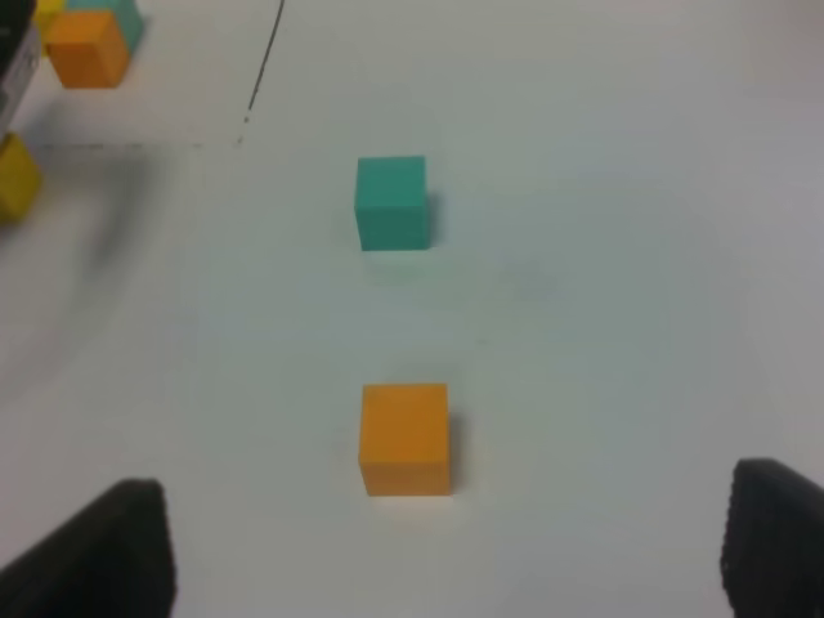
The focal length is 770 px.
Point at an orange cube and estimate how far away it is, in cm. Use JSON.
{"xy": [406, 439], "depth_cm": 34.8}
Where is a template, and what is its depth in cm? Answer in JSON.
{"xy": [89, 53], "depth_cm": 56.8}
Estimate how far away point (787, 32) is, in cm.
59.0
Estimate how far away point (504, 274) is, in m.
0.455
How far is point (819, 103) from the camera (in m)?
0.536
